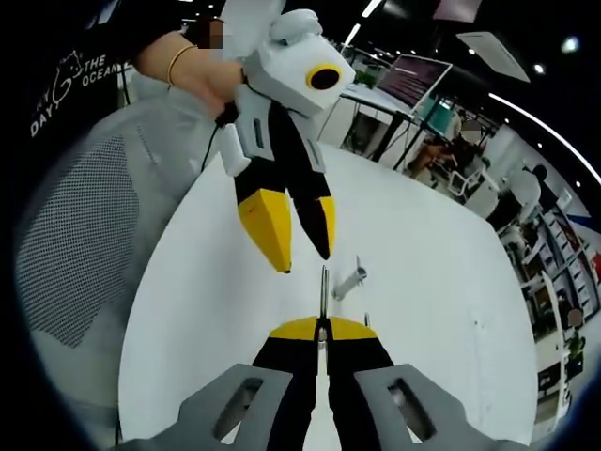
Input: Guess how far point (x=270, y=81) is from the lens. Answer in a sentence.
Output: The estimated depth of point (x=270, y=81) from the camera is 107 millimeters.
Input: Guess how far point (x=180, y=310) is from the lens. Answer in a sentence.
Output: The estimated depth of point (x=180, y=310) from the camera is 169 millimeters.
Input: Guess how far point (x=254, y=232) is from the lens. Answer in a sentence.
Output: The estimated depth of point (x=254, y=232) from the camera is 111 millimeters.
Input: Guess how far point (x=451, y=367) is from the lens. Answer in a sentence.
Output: The estimated depth of point (x=451, y=367) from the camera is 209 millimeters.
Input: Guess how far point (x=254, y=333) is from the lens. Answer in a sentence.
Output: The estimated depth of point (x=254, y=333) from the camera is 185 millimeters.
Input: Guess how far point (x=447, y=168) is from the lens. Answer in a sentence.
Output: The estimated depth of point (x=447, y=168) from the camera is 1891 millimeters.
